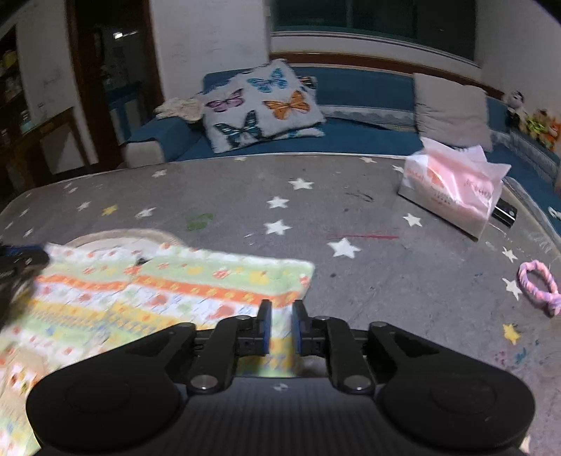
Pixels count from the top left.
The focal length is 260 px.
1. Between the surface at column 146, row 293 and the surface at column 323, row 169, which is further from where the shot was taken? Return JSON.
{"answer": "surface at column 323, row 169"}
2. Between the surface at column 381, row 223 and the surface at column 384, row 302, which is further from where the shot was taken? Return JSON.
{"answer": "surface at column 381, row 223"}
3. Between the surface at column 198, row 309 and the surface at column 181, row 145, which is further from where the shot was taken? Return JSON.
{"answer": "surface at column 181, row 145"}
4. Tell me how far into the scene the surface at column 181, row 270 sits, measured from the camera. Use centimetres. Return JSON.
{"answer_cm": 22.9}
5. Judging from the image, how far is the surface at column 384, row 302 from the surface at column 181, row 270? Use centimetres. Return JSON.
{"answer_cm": 18.0}
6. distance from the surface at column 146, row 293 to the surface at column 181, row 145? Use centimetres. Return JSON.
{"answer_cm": 116.5}
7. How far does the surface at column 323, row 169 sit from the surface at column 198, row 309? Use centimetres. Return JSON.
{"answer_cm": 26.0}
